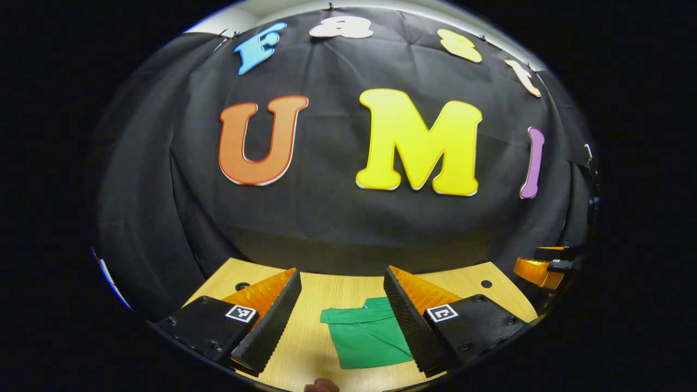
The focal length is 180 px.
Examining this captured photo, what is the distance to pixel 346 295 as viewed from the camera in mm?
448

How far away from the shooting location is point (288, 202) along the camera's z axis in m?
0.429

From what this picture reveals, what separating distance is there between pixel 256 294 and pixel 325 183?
13.66 inches

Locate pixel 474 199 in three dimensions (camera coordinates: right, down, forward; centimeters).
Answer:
(37.5, 0.0, 41.8)

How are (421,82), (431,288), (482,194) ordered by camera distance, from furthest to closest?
(482,194) → (421,82) → (431,288)

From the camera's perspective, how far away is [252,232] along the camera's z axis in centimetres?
46.3

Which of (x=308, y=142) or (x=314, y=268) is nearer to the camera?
(x=308, y=142)

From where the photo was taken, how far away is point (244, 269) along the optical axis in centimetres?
49.4

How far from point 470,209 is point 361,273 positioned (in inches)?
16.19

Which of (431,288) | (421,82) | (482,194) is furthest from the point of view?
(482,194)

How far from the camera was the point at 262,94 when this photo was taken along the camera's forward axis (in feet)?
1.122

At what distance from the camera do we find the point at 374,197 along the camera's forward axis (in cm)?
42.1

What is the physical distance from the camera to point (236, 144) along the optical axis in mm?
380

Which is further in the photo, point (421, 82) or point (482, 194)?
point (482, 194)

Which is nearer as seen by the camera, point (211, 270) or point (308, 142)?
point (308, 142)

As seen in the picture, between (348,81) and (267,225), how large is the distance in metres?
0.480

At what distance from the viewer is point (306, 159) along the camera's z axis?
395mm

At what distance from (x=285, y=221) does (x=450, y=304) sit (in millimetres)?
443

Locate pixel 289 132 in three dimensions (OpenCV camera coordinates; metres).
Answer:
(-0.140, -0.186, 0.376)

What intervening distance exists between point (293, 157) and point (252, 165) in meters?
0.117

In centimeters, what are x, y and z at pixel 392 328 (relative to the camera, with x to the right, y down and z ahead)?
(11.4, 37.1, 31.7)

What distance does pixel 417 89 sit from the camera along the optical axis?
0.329m

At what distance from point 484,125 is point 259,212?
2.339 ft
